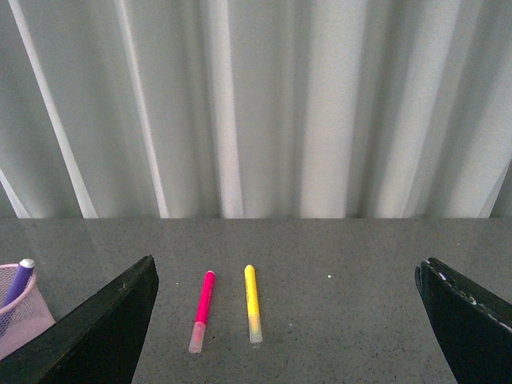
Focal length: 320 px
Measured from the fingertips, the yellow marker is 0.36m away.
The lateral move that lines the hand up with the pink pen is 0.08m to the left.
The TCP, moving up or down in the tool frame to center on the pink pen, needs to go 0.28m down.
